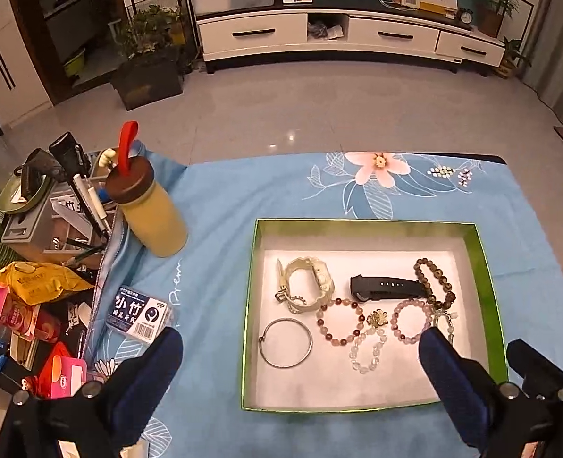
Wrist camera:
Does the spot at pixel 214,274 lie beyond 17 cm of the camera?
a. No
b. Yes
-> b. Yes
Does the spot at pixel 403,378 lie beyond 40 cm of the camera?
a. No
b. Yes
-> a. No
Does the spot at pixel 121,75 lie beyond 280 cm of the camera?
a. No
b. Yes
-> a. No
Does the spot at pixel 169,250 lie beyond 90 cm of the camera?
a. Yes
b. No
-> b. No
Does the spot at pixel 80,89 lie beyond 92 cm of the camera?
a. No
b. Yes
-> b. Yes
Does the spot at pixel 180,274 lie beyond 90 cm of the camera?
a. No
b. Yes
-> a. No
